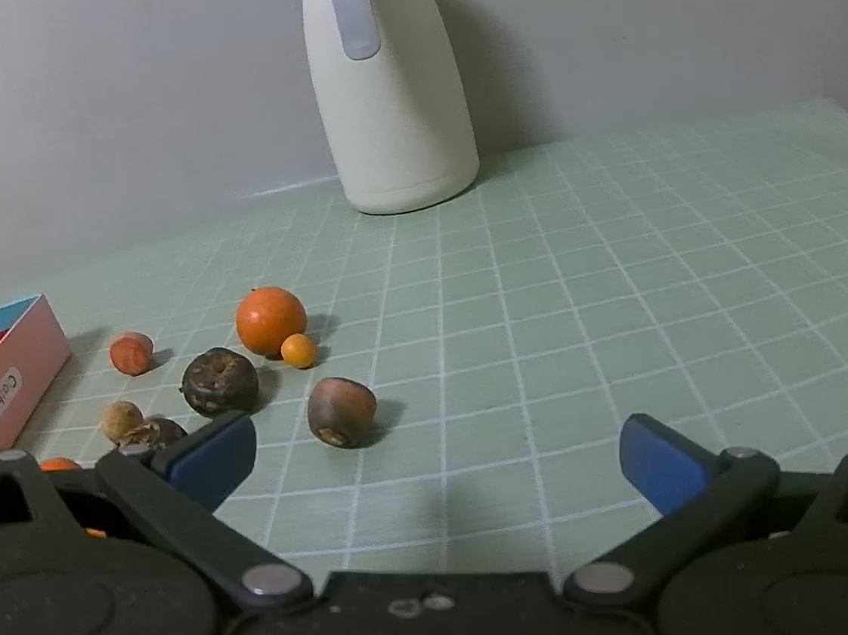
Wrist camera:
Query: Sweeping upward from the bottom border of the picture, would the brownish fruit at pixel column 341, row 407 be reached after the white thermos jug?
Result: no
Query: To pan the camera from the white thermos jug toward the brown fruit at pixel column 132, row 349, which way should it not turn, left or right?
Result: right
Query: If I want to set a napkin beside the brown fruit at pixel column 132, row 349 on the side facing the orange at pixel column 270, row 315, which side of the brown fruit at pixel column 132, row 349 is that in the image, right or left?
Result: right
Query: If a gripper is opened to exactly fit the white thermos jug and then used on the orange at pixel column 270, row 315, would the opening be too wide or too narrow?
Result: too wide
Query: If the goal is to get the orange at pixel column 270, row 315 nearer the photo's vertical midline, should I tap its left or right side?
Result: left
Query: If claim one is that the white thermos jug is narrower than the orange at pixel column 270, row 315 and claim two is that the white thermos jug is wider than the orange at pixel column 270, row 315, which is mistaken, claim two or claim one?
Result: claim one
